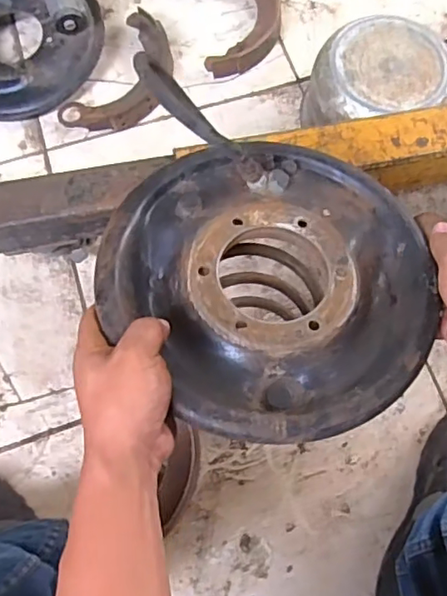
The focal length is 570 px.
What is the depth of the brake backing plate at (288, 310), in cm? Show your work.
Edges: (94, 293), (438, 293)
Real size parallel to the image plane ≈ 27.7 cm
Size in the image = 438 - 94 = 344 px
Depth = focal length × real size / size in the image = 570 × 27.7 / 344 = 45.9 cm
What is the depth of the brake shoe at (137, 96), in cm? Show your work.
Edges: (150, 14), (66, 127)
Real size parallel to the image plane ≈ 22.1 cm
Size in the image = √((150 - 66)² + (127 - 14)²) = 141 px
Depth = focal length × real size / size in the image = 570 × 22.1 / 141 = 89.3 cm
